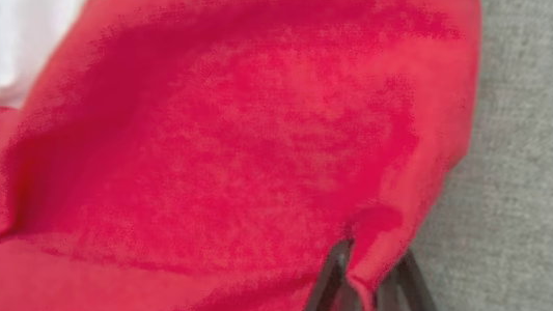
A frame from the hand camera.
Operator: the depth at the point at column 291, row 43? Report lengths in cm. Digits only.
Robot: 10.4
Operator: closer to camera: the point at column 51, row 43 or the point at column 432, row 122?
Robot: point at column 432, row 122
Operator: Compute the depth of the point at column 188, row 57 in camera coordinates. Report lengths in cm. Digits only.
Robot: 11.0
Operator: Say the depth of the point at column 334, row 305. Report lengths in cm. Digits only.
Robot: 8.4
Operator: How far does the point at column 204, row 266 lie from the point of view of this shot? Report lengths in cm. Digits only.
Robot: 11.2
